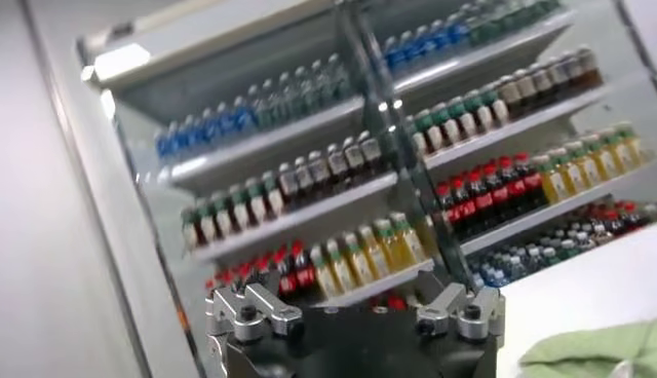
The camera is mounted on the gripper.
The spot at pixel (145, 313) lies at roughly 183.6 cm from the camera.
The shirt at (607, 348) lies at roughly 34.6 cm from the camera.
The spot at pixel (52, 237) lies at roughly 184.4 cm from the camera.
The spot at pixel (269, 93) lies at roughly 147.3 cm from the camera.
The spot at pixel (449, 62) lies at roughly 142.5 cm from the camera.
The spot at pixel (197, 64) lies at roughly 129.1 cm from the camera.
